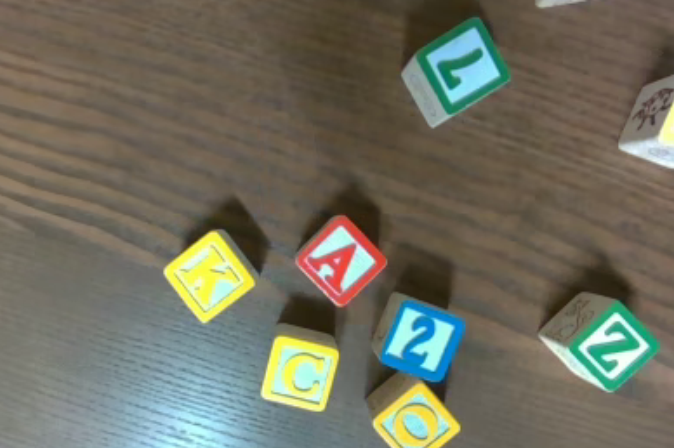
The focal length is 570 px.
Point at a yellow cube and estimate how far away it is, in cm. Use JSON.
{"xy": [209, 275], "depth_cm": 24.6}
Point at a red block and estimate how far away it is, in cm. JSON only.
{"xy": [339, 259], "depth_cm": 24.3}
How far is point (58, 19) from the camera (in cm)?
26.3
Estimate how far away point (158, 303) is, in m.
0.28
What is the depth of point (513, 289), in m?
0.27
